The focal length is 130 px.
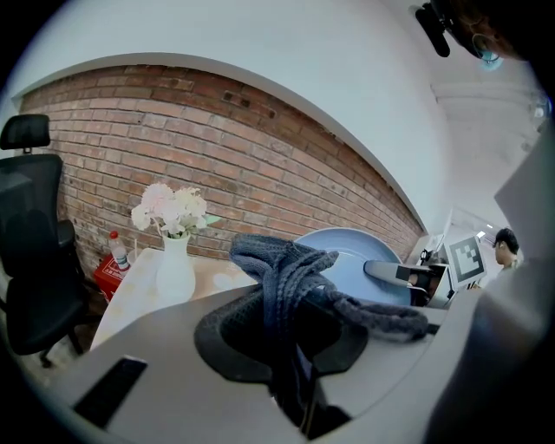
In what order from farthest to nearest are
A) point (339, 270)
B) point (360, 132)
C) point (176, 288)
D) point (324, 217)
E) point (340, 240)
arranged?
point (324, 217)
point (360, 132)
point (176, 288)
point (340, 240)
point (339, 270)

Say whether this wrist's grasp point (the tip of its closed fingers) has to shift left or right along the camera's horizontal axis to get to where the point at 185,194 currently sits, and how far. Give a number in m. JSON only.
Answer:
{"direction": "left", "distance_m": 0.192}

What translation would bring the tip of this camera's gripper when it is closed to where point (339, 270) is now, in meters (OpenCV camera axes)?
(0.093, 0.027, 0.083)

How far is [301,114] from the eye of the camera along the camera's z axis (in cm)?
51.0

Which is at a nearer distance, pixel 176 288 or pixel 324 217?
pixel 176 288

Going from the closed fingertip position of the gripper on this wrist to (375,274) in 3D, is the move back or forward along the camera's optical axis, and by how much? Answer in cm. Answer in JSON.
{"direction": "forward", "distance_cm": 7.1}

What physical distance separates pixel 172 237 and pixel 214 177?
37.1 centimetres

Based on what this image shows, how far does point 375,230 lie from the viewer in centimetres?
102.9

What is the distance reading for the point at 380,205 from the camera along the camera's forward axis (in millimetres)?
924

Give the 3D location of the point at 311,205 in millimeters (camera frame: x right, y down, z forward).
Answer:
(194, -81, 716)

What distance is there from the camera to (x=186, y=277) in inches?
10.76

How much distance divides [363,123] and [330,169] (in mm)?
287

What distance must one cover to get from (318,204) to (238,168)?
465 mm

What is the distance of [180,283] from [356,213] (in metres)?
1.030

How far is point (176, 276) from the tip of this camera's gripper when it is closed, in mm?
296

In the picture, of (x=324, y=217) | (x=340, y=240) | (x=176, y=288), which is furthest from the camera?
(x=324, y=217)

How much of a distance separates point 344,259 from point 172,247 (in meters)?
0.334

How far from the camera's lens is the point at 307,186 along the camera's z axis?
2.172ft

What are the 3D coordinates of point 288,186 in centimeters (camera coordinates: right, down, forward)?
(5.6, -16.6, 63.1)

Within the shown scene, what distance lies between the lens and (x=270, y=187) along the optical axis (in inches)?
23.83

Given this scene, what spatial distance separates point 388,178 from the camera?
707mm

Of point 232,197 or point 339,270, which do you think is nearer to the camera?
point 339,270

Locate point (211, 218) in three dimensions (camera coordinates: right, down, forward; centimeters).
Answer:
(-13.0, -0.3, 24.4)

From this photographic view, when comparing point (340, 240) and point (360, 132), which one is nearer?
point (340, 240)

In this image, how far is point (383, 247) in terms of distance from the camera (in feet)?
0.607

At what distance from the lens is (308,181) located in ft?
2.145

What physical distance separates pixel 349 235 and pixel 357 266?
0.192 ft
